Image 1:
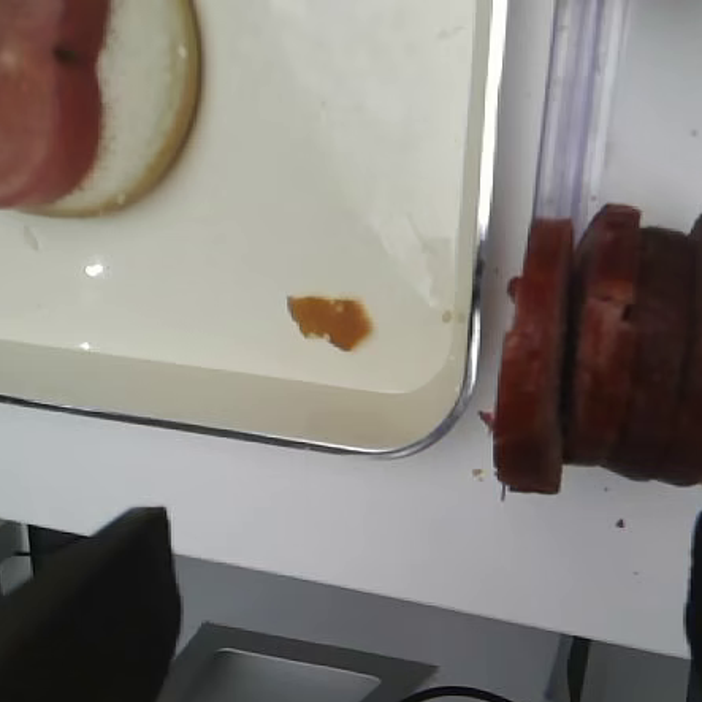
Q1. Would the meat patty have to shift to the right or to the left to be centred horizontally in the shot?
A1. left

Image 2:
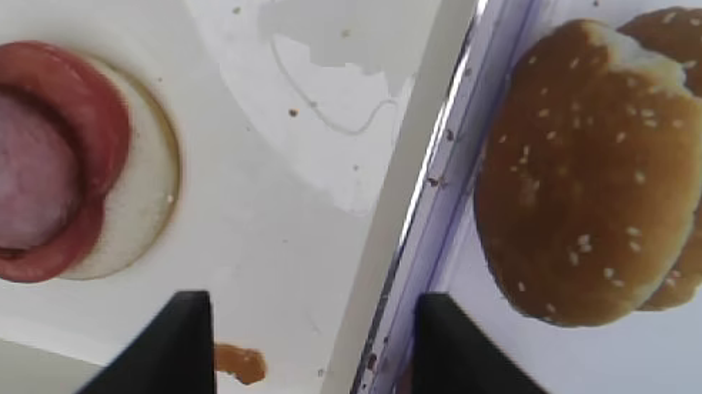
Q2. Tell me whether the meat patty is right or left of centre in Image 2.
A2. left

